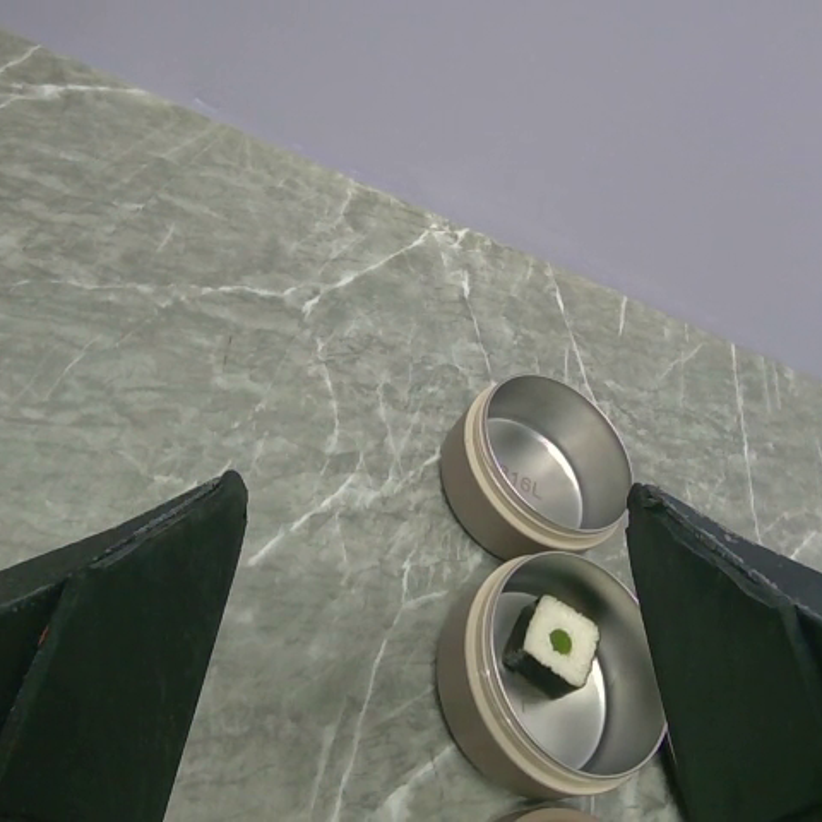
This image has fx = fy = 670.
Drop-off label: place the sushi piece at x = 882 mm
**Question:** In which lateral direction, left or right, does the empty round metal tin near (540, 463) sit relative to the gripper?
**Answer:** right

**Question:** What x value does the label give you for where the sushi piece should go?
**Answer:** The label gives an x value of 882 mm.

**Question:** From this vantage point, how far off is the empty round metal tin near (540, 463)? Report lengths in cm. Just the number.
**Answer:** 45.1

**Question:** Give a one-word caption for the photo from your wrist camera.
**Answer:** Sushi

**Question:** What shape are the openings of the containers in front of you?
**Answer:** The openings of the containers are round.

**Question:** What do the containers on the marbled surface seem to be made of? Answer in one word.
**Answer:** Metal

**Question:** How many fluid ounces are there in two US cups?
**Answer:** 16 fluid ounces

